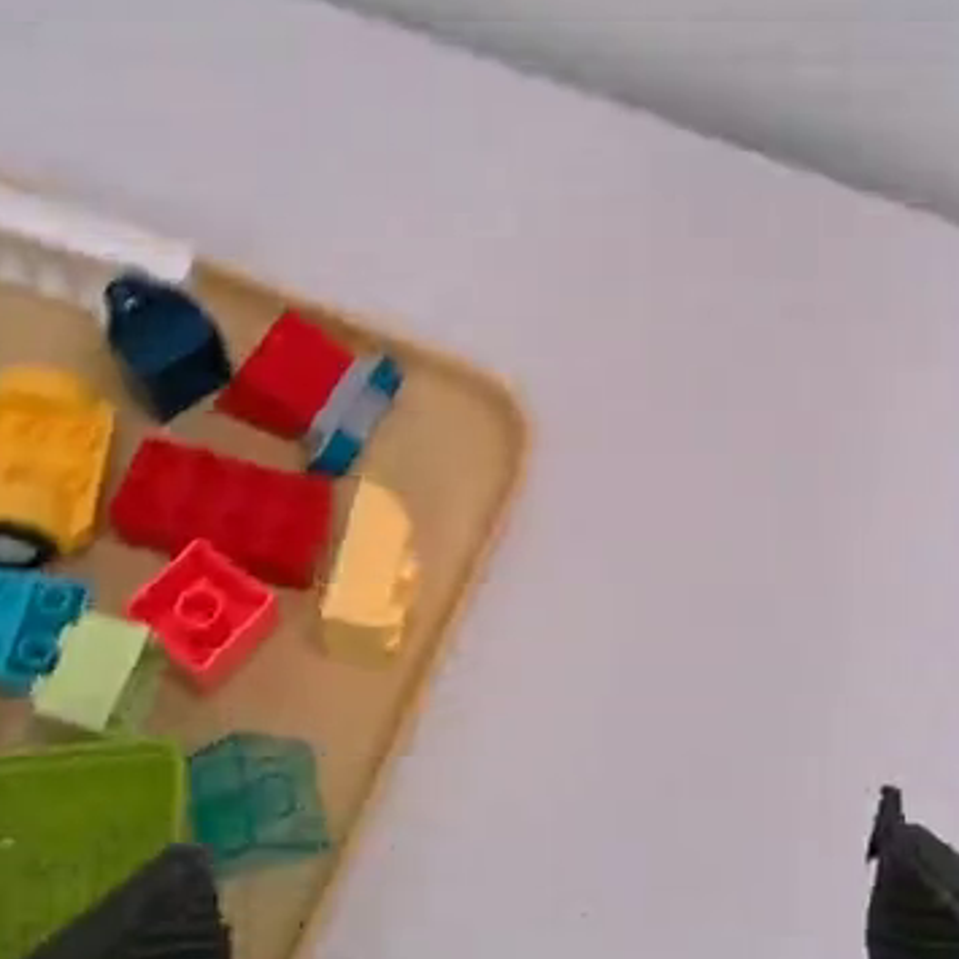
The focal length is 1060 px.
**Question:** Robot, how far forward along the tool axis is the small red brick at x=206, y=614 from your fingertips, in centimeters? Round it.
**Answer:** 20 centimeters or so.

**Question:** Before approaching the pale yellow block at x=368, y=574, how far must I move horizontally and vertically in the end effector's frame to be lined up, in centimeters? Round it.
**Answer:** The sideways and vertical offset from the gripper's axis to the pale yellow block at x=368, y=574 is 5 centimeters to the left and 8 centimeters down.

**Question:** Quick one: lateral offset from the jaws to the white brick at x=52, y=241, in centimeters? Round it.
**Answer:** Roughly 17 centimeters to the left for the white brick at x=52, y=241.

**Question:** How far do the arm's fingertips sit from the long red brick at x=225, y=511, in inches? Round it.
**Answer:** 10 inches away.

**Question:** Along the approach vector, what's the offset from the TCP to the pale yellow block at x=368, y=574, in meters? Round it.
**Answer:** Roughly 0.20 meters.

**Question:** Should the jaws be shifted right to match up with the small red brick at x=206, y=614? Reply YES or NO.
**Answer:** NO.

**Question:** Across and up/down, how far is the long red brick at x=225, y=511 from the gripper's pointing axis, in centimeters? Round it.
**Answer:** Aligning the claw with the long red brick at x=225, y=511 in the gripper's frame takes 10 centimeters to the left and 7 centimeters down.

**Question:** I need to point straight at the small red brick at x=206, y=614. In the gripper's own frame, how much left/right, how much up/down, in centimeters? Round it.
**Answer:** To line the gripper up with the small red brick at x=206, y=614 in its own frame, it should move 10 centimeters to the left and 10 centimeters down.

